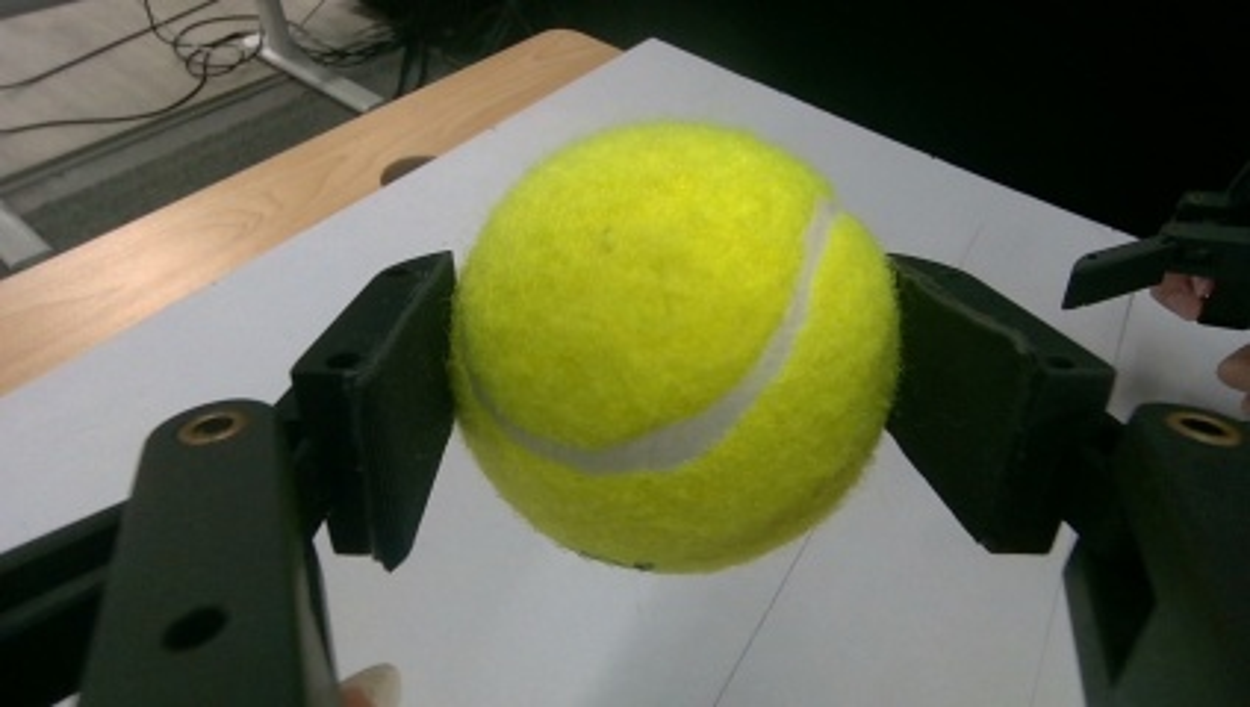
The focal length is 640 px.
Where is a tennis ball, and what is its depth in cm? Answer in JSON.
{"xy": [673, 313], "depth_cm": 7.5}
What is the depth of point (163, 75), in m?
1.65
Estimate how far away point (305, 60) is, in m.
1.69
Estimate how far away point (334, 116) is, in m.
1.61
